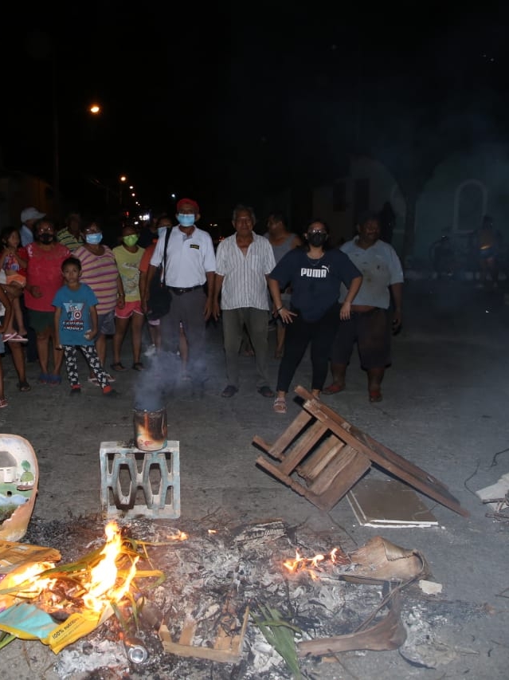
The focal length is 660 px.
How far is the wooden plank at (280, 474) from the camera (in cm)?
455.5
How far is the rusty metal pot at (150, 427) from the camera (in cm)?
438.3
